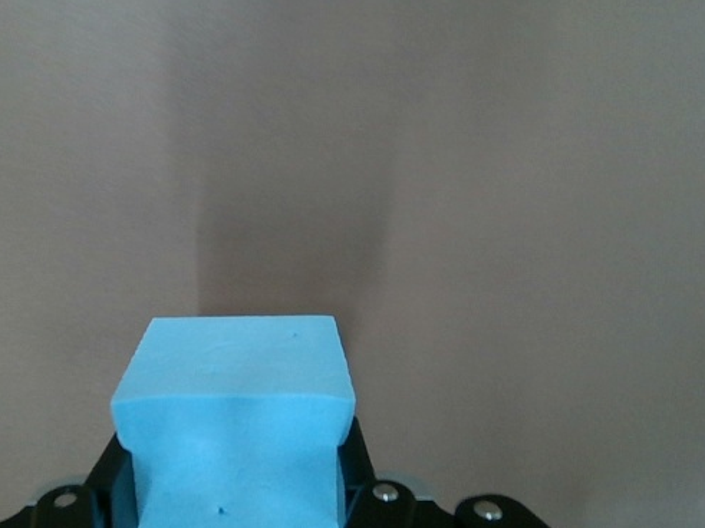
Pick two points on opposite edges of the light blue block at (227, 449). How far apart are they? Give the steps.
Physical size: about 5.1 cm
Edge pixels: (127, 449), (336, 449)
Size in the image = 336 - 127 = 209 px
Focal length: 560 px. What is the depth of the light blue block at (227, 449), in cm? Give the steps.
Distance = focal length * physical size / size in the image = 560 * 5.1 / 209 = 13.7 cm
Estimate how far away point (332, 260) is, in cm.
23.0
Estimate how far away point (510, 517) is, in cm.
10.4
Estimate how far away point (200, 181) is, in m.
0.221
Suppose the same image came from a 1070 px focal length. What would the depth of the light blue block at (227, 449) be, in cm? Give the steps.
Distance = focal length * physical size / size in the image = 1070 * 5.1 / 209 = 26.1 cm
